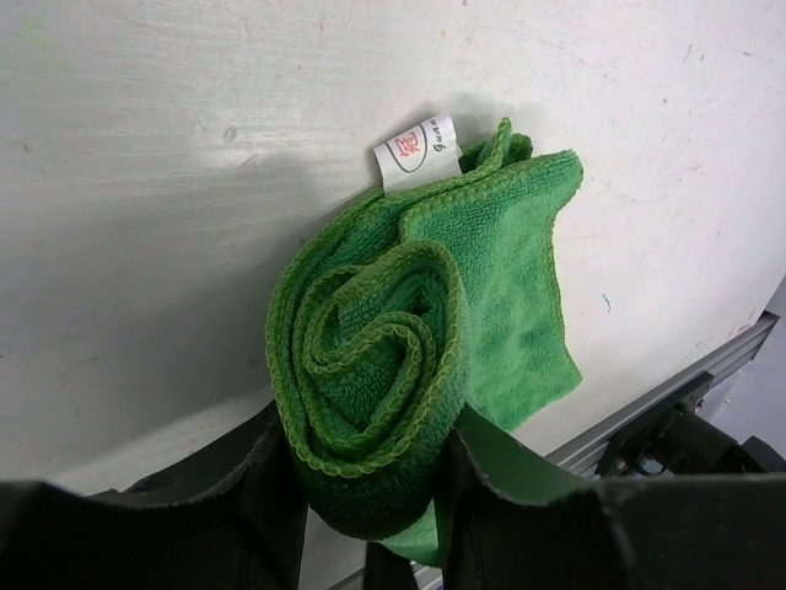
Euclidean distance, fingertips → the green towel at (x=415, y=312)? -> 3.4 cm
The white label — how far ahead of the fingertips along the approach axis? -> 4.2 cm
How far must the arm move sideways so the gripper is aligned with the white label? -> right by 1.4 cm
